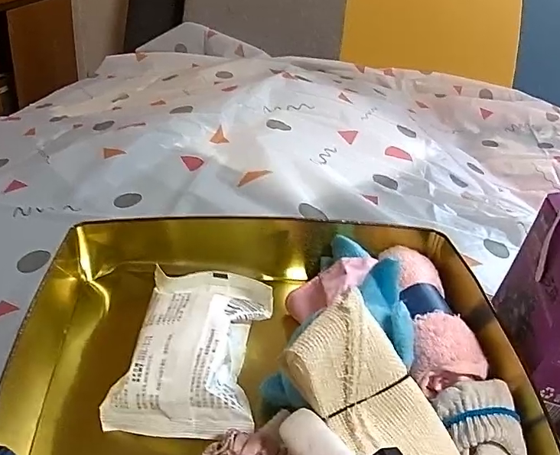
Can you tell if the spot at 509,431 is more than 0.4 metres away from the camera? no
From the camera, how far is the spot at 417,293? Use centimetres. The depth is 30.1 centimetres.
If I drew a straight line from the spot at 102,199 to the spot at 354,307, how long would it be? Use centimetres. Close to 32.2 centimetres.
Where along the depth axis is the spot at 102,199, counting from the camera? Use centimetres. Depth: 43.7 centimetres.
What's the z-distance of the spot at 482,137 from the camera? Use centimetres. 78.0 centimetres.
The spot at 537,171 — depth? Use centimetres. The spot at 537,171 sits about 66.5 centimetres away.
